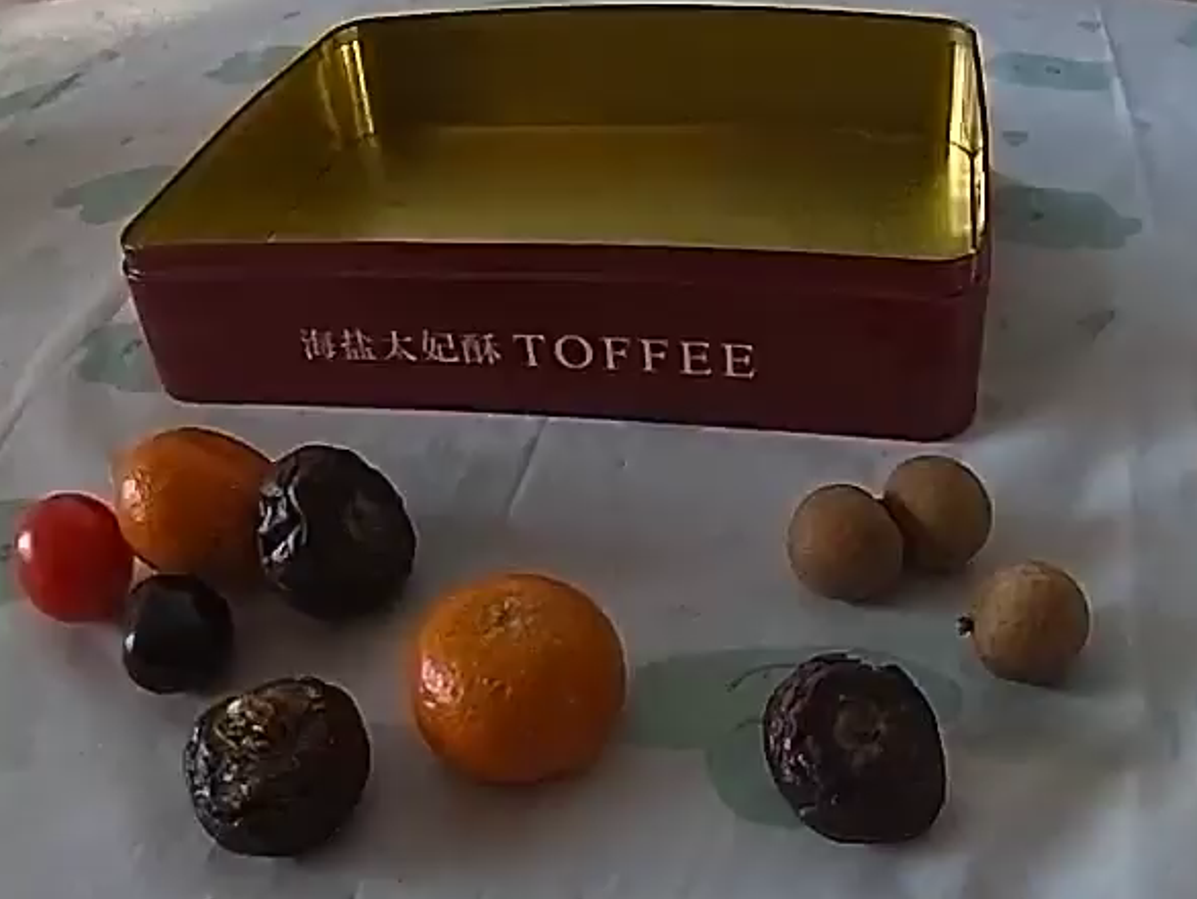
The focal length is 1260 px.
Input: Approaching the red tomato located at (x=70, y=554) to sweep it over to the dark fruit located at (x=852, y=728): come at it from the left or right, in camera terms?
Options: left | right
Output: left
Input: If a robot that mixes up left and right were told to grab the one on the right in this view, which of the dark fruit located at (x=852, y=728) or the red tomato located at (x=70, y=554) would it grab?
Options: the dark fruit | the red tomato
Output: the red tomato
